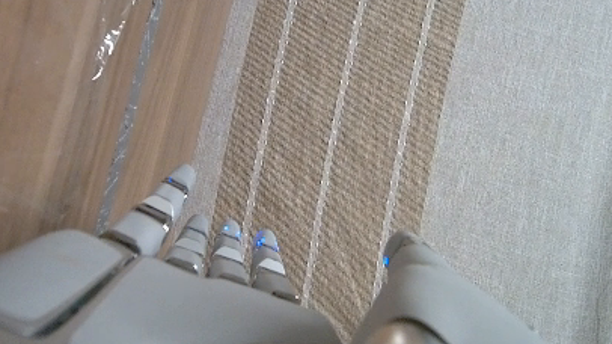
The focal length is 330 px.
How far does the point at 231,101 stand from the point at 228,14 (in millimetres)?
122

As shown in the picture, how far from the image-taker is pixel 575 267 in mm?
569

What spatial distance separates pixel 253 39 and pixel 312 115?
0.458ft

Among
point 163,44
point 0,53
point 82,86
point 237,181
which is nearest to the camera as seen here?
point 0,53

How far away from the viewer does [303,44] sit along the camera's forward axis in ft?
1.741

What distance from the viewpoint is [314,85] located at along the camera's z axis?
1.726ft

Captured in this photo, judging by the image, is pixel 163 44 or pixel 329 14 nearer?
pixel 163 44

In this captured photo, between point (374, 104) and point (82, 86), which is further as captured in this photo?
point (374, 104)

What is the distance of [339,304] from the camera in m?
0.499

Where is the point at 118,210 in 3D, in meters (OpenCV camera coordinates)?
(-0.157, 0.029, 0.257)

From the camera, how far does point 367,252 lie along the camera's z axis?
1.683 ft

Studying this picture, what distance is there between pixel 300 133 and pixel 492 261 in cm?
34.0

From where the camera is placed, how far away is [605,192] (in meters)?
0.590

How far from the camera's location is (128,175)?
0.264 m

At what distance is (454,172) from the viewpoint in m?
0.549

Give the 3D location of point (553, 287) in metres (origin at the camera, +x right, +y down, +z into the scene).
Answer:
(0.369, 0.164, 0.560)

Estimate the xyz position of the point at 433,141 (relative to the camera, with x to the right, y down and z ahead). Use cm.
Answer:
(18.8, -4.1, 54.8)

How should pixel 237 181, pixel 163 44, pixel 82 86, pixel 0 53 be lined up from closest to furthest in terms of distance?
1. pixel 0 53
2. pixel 82 86
3. pixel 163 44
4. pixel 237 181

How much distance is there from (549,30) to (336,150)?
0.376 meters

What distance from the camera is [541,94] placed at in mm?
587

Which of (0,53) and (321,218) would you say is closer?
(0,53)

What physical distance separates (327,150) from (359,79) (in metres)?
0.112

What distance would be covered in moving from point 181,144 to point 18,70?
28.4 cm
